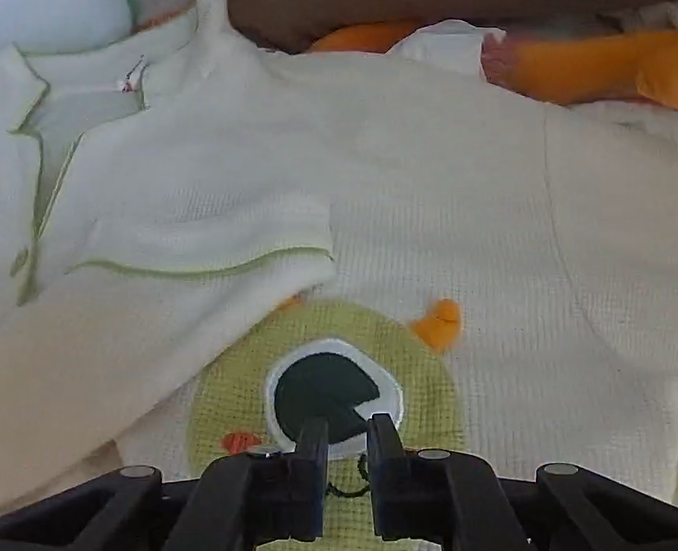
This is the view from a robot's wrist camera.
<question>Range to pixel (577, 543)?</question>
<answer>I'd estimate 66mm.</answer>
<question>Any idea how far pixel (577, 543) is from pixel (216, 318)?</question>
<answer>The distance is about 173mm.</answer>
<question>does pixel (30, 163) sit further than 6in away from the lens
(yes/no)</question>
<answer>yes</answer>
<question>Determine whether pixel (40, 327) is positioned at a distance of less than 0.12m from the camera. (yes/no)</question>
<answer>no</answer>
